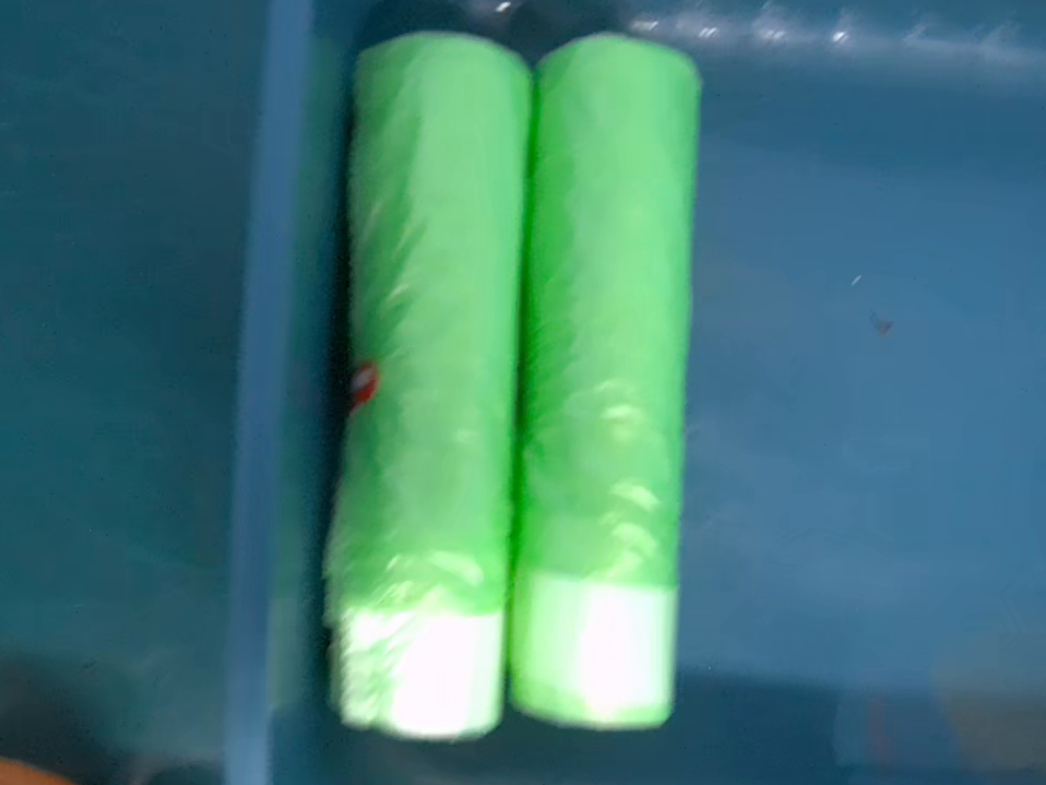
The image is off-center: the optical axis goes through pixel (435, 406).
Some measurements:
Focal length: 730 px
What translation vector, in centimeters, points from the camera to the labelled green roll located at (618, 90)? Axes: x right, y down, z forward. 4.5, -8.0, 16.9
